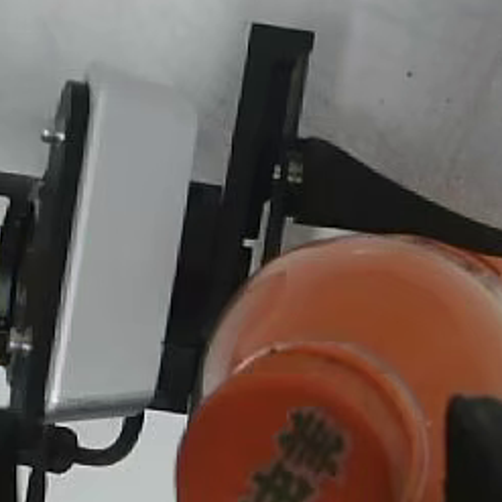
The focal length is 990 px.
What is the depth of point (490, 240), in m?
0.284
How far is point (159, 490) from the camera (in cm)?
38.3
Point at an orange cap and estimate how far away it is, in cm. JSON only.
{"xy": [293, 456], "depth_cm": 13.0}
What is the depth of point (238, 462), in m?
0.132
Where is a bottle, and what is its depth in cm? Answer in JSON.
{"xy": [340, 358], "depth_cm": 13.8}
